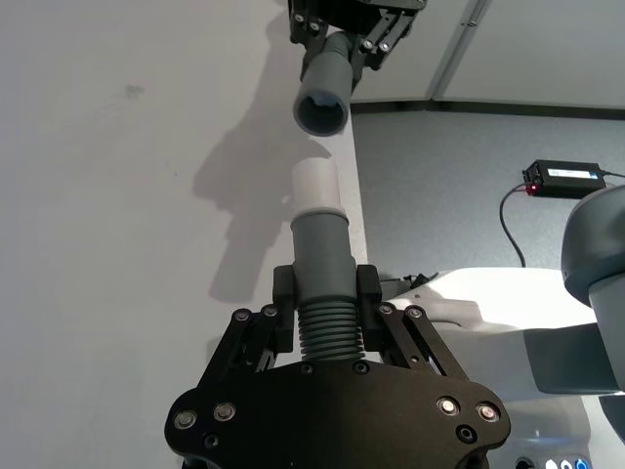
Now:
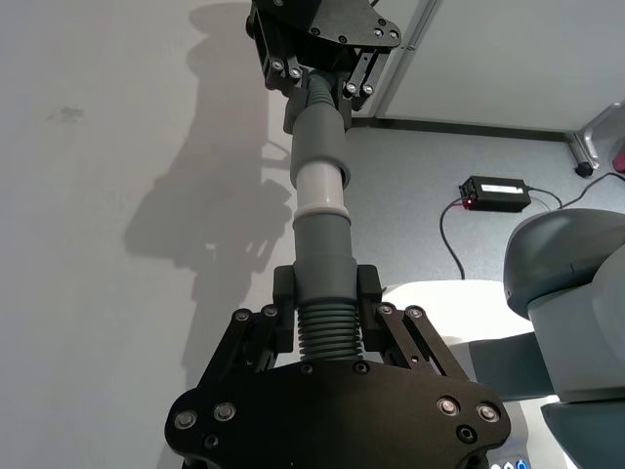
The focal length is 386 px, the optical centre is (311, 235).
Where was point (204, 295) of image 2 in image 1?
[247, 255]
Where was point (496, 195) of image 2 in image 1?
[565, 181]
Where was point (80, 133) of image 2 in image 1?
[141, 109]
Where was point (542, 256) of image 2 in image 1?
[604, 235]
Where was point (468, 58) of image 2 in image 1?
[536, 31]
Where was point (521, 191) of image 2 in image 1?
[595, 175]
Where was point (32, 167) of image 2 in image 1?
[101, 139]
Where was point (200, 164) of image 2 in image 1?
[247, 136]
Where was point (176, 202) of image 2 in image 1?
[224, 171]
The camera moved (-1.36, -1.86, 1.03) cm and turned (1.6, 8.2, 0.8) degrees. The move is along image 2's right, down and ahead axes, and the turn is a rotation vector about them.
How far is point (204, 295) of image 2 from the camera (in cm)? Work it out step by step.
In image 1: (247, 255)
Lens distortion: small
Without the rotation = (247, 255) rotated by (-1.6, -8.2, -0.8) degrees = (189, 268)
Parallax in y = 268 − 295 = -27 px
Pixels from centre = 268 − 235 = 33 px
Depth = (focal length × move down − pixels from centre × move ahead) ÷ parallax = (386 × (-1.86) − 33 × 1.03) ÷ (-27) = (-717.96 − 33.99) ÷ (-27) = -751.95 ÷ (-27) = 27.9 cm
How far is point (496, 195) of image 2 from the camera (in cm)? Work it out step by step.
In image 1: (565, 181)
Lens distortion: small
Without the rotation = (565, 181) rotated by (-1.6, -8.2, -0.8) degrees = (491, 193)
Parallax in x = 491 − 496 = -5 px, too small to triangulate
Estimated depth ≈ 188.6 cm
